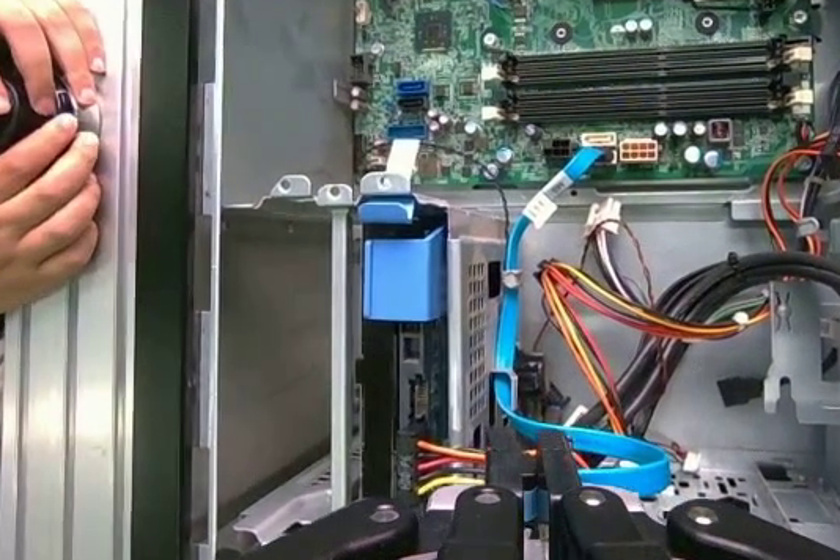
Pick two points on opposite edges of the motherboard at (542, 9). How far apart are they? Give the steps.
Real span ≈ 24.5 cm
Endpoints: (356, 9), (812, 9)
Span in pixels = 812 − 356 = 456 px
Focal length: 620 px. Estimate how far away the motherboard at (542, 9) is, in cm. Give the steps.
Distance = focal length × real span ÷ span in pixels = 620 × 24.5 ÷ 456 = 33.3 cm
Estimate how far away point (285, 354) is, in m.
0.29
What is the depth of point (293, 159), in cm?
30.4
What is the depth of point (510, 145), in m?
0.34
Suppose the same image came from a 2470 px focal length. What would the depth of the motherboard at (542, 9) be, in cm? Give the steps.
Distance = focal length × real span ÷ span in pixels = 2470 × 24.5 ÷ 456 = 132.7 cm
